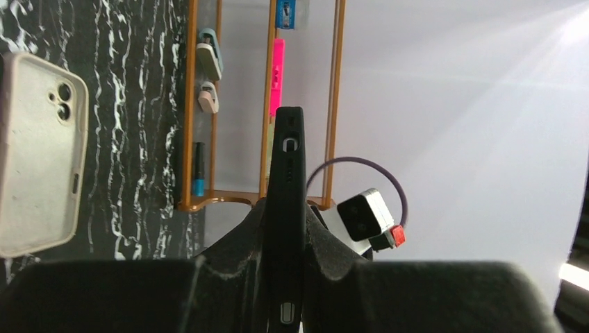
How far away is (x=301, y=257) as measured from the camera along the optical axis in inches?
3.60

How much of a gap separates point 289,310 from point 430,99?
79.0cm

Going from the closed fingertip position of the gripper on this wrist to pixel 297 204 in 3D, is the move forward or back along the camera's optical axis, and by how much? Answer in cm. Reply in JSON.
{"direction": "back", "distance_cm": 5.1}

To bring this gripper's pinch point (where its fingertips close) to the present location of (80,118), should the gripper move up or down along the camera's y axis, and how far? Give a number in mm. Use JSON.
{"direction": "up", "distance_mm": 65}

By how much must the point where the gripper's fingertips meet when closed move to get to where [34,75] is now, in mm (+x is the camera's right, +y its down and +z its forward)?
(-197, -92, 83)

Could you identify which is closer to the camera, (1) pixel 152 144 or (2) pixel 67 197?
(2) pixel 67 197

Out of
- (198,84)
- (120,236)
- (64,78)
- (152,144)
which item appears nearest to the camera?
(64,78)

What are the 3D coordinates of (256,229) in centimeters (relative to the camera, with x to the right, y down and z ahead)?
(-1.1, 2.0, 10.0)

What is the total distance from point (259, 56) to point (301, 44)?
0.111 m

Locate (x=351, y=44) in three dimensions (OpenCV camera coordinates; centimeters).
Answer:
(16.0, -31.8, 76.1)

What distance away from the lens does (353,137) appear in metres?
0.775

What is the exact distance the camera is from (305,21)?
2.041 feet

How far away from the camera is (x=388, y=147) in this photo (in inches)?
30.45

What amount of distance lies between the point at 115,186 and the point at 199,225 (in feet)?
1.232

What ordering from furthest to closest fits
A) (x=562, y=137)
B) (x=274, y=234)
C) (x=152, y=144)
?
(x=562, y=137)
(x=152, y=144)
(x=274, y=234)

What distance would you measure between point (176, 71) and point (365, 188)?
52.5cm

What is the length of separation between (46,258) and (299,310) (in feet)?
0.901

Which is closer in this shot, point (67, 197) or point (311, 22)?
point (67, 197)

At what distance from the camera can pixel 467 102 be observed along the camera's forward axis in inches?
29.79

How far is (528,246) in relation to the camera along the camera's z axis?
0.776m

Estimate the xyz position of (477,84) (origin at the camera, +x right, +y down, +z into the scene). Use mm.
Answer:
(478, -216, 753)

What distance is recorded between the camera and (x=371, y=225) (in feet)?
0.926

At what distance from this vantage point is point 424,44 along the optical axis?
0.753 m

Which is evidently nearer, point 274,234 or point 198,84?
point 274,234

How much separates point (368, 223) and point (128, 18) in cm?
36.7

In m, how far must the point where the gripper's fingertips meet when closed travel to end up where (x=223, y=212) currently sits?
0.669

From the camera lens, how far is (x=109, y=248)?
0.352 metres
